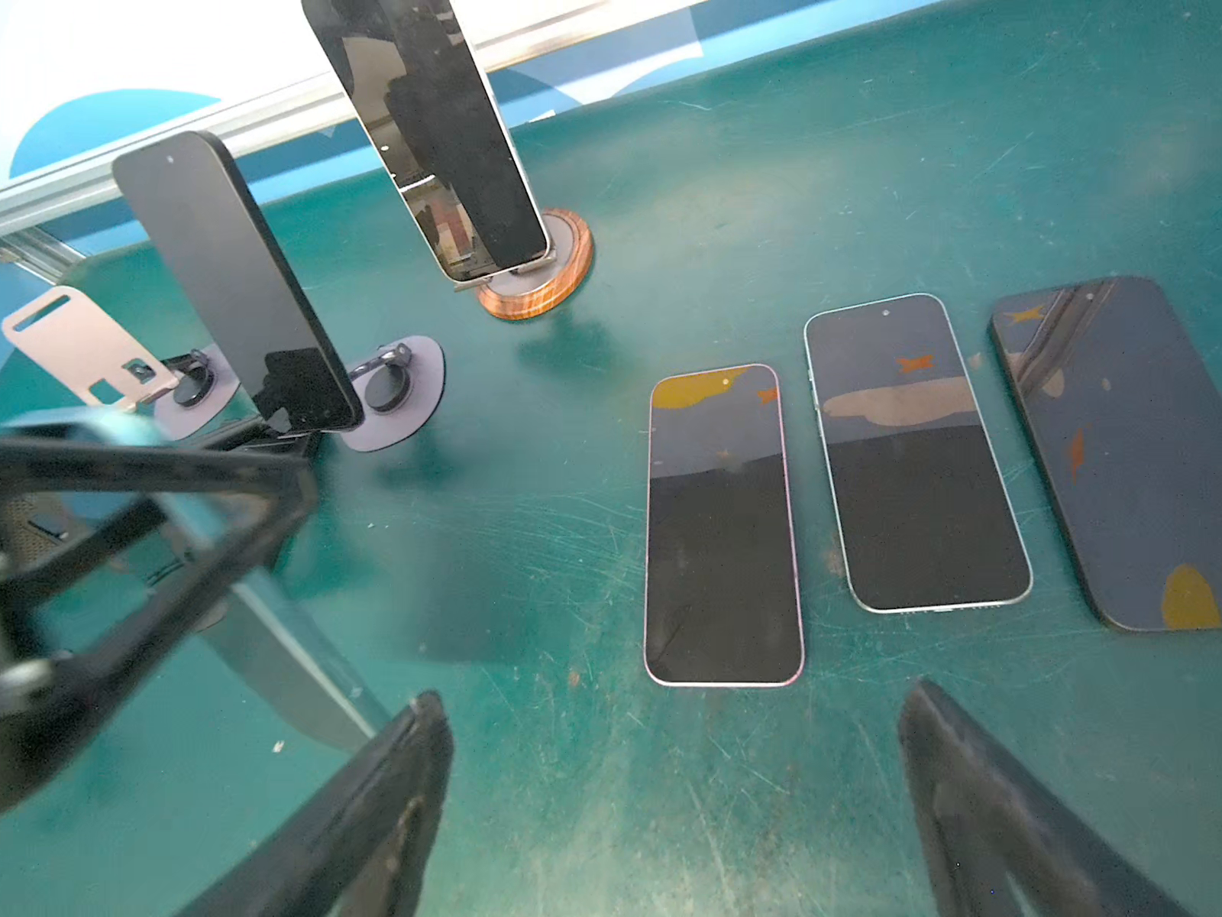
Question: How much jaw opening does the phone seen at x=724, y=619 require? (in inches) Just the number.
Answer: 2.8

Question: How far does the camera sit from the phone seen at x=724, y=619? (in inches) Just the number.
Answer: 9.1

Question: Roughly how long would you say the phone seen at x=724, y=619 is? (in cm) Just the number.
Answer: 15.0

